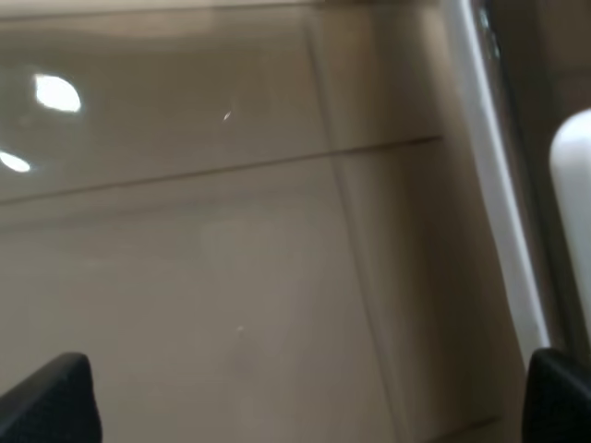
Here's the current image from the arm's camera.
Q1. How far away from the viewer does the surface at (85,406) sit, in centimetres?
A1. 10.5 cm

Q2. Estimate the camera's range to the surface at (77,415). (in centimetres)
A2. 10.1 cm

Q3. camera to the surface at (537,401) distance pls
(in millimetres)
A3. 116 mm

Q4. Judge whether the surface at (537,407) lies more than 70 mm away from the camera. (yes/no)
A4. Yes

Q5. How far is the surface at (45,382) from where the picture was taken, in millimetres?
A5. 106 mm

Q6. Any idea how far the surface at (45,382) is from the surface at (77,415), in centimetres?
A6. 1.0 cm

